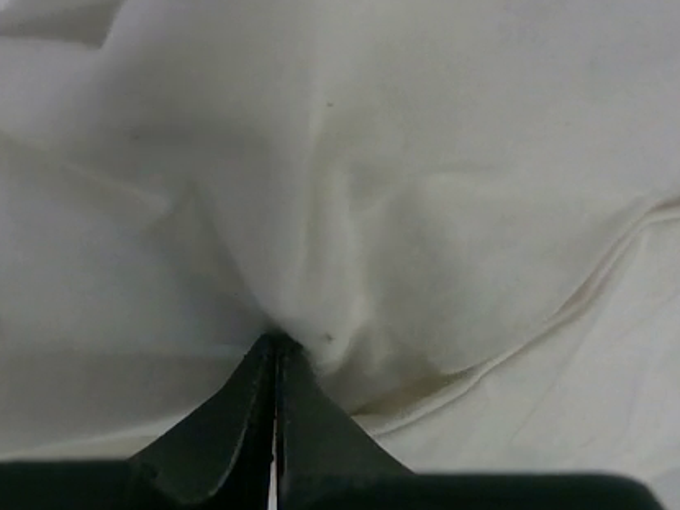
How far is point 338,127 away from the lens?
0.132 m

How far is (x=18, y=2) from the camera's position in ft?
0.336

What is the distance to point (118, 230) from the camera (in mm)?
130

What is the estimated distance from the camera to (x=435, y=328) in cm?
17.0

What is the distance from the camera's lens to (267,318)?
0.497 feet

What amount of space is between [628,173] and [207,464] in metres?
0.127

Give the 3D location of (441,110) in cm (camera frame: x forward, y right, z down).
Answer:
(13.7, 2.1, -3.0)

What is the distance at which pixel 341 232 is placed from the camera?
0.147 m

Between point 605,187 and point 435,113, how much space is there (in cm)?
5.1

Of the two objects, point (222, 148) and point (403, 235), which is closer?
point (222, 148)

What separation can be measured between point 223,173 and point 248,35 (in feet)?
0.092

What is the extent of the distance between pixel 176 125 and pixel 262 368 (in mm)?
49

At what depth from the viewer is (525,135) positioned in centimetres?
14.5

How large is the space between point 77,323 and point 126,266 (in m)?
0.019

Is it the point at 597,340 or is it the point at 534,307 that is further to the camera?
the point at 597,340

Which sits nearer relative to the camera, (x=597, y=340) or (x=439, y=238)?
(x=439, y=238)

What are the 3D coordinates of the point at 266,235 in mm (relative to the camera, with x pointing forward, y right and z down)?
(138, -16, -4)

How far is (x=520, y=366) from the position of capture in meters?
0.191

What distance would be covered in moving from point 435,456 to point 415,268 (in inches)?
3.03

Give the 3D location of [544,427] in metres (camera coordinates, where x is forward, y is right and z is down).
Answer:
(0.211, 0.067, 0.056)

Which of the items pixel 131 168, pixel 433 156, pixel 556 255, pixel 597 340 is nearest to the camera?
pixel 131 168

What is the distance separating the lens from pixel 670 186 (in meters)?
0.164

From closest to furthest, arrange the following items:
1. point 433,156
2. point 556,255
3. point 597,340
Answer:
point 433,156
point 556,255
point 597,340
